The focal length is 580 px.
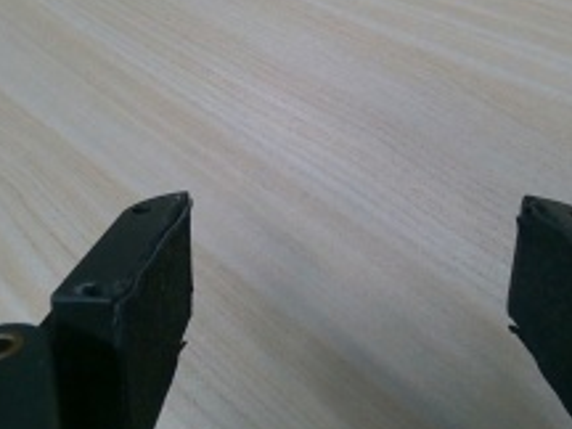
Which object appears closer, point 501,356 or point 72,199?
point 501,356

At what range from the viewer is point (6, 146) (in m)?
0.181

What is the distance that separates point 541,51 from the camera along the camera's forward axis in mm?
152

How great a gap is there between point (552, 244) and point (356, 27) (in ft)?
0.355

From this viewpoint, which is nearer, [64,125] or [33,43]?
[64,125]

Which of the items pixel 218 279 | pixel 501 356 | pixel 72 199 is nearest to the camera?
pixel 501 356

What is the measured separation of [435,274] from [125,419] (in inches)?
3.26

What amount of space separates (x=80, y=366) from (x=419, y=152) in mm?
103

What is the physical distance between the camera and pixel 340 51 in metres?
0.167

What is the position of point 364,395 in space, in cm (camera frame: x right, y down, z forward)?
(1.7, 3.8, 12.4)

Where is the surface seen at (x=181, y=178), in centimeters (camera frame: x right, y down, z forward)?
(-2.9, -1.0, 15.9)

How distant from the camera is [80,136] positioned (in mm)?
175

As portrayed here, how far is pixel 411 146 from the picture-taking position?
0.148 m

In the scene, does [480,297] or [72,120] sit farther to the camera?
[72,120]

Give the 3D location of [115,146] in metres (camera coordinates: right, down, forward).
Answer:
(-0.050, -0.020, 0.170)

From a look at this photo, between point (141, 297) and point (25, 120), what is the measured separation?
0.136 meters

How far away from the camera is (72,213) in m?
0.163

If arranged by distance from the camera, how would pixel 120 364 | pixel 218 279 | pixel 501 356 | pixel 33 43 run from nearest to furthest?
pixel 120 364
pixel 501 356
pixel 218 279
pixel 33 43

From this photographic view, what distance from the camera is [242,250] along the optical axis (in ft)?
0.477

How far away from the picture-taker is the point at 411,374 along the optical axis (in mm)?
123

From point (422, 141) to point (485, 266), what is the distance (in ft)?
0.121

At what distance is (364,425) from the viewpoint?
121 millimetres

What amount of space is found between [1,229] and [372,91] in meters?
0.112
